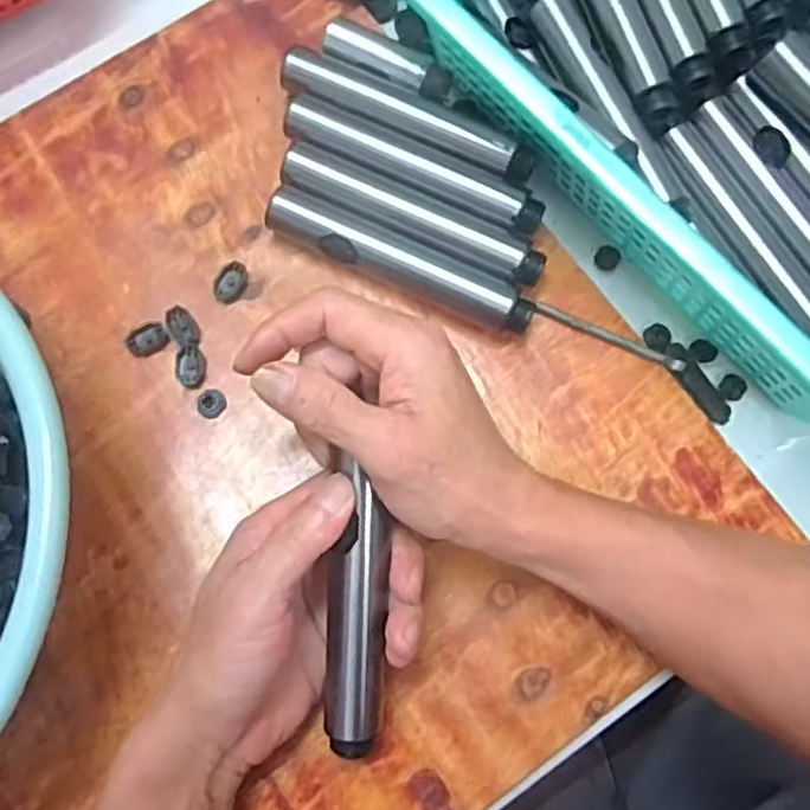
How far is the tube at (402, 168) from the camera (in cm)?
43.5
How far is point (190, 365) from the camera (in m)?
0.410
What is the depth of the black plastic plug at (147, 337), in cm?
41.9
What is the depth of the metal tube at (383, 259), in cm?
41.9
